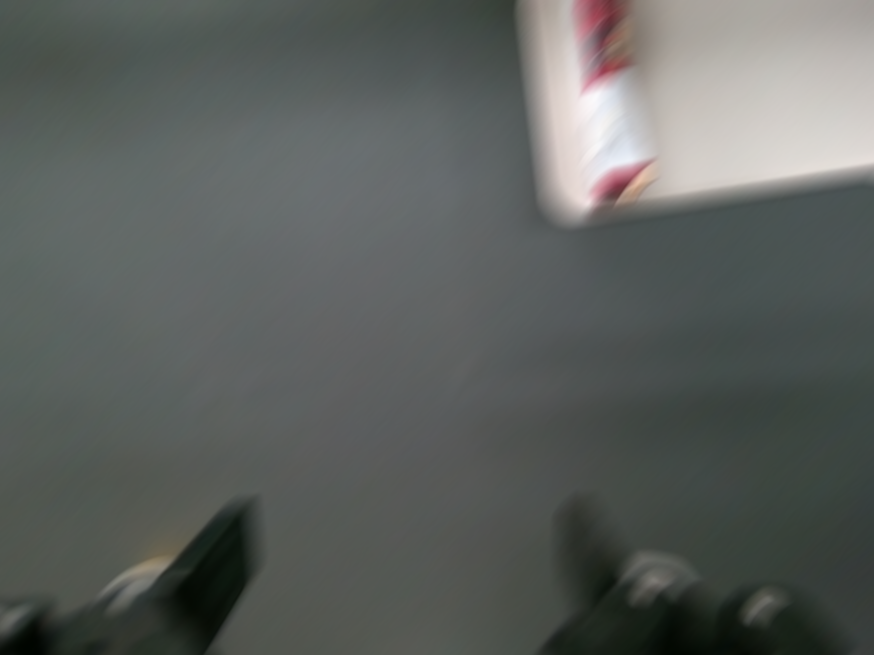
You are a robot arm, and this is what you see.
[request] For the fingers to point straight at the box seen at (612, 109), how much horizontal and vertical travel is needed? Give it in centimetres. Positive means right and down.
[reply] (+16.8, -20.0)
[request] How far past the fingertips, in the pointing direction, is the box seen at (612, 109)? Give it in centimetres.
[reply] 34.6
